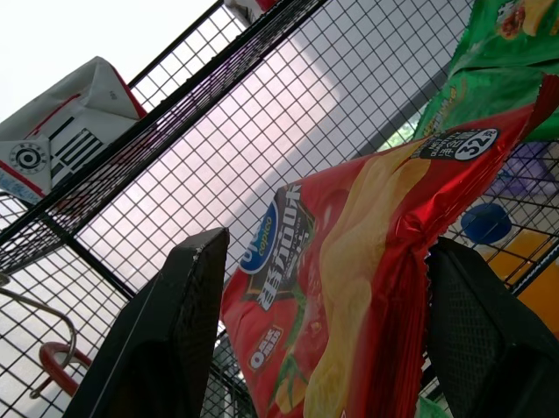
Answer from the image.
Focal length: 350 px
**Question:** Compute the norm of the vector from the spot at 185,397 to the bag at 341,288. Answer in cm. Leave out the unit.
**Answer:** 4.3

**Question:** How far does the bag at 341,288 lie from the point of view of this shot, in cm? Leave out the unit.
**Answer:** 8.7

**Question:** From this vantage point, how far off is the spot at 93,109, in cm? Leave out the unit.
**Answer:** 18.1

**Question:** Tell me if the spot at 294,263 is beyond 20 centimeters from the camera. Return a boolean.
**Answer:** False

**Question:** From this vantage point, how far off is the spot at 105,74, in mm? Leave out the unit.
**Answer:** 182

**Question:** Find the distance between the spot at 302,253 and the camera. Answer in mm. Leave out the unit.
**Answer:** 134

